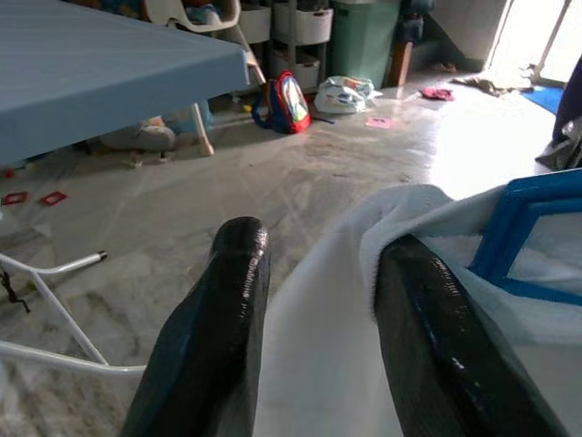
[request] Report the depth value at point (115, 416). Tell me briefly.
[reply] Somewhere near 0.808 m.
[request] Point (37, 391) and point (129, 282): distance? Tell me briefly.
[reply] I get 0.336 m.
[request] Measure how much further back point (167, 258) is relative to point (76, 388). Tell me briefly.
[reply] Roughly 0.323 m farther from the camera.
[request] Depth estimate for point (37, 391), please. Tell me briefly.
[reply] The depth is 0.845 m.
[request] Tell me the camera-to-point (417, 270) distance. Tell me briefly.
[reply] Approximately 0.074 m.
